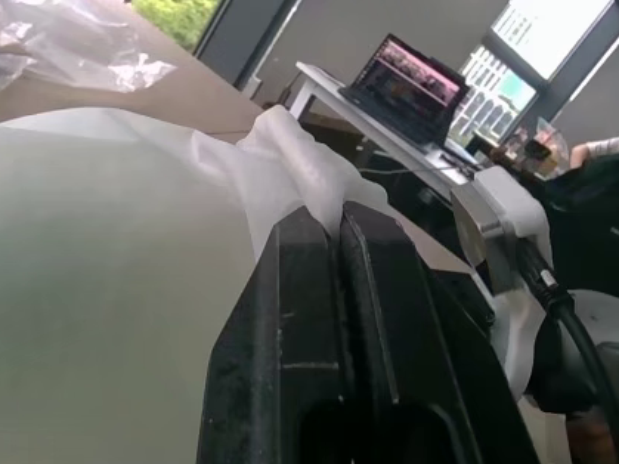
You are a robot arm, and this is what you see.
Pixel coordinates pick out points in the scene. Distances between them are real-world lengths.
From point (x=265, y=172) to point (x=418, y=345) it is 2.0 inches.
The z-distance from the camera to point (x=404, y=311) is 2.6 inches.
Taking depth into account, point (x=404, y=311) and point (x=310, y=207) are 1.2 inches apart.
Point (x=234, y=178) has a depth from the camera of 4.0 inches.
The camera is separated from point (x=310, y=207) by 3.6 inches.
